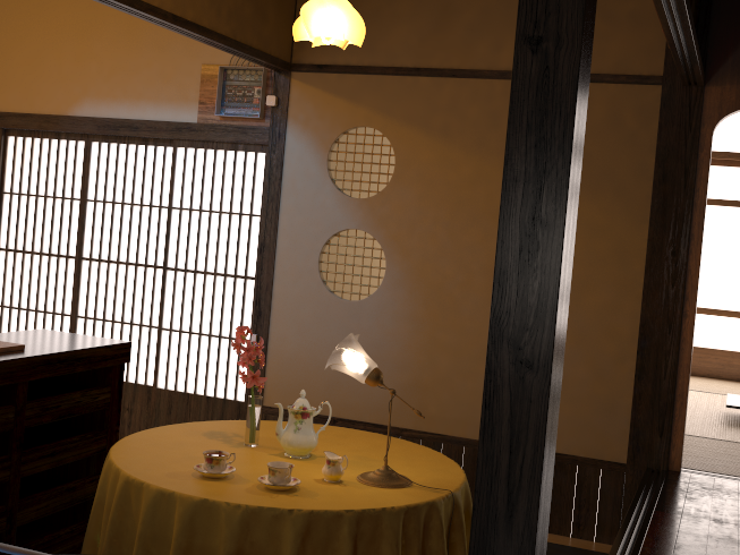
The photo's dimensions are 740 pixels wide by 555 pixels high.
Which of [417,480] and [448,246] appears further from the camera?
[448,246]

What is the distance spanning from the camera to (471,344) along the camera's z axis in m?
5.60

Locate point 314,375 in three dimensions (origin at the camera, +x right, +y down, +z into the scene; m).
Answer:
(-0.33, 0.58, 5.94)

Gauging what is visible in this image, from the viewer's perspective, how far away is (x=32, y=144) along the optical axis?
21.9ft

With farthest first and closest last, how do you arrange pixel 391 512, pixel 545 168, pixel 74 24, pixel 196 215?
pixel 196 215 → pixel 74 24 → pixel 391 512 → pixel 545 168

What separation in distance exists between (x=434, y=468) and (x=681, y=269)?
6.89 ft

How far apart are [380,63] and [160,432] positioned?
2.69 meters

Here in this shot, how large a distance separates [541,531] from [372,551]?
170cm

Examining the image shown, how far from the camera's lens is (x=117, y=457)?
11.7 feet

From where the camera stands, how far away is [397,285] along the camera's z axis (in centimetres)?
575

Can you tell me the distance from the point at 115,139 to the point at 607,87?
3119 millimetres

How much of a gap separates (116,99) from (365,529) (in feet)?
13.3

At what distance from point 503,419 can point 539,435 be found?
0.06 meters

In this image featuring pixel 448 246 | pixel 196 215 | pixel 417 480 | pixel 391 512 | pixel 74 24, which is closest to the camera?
pixel 391 512

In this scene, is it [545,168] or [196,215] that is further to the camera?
[196,215]

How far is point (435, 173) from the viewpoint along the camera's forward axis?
18.5 feet

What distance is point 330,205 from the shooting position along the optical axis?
5.88 meters

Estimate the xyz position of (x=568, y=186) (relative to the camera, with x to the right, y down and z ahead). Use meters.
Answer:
(0.30, -0.14, 1.53)

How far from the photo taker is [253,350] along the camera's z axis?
3911 mm

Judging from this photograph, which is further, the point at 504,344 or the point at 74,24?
the point at 74,24

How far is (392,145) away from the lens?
5.74 metres

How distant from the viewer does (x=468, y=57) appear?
5569 millimetres

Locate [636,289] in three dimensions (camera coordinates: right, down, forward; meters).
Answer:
(1.41, 0.06, 5.28)
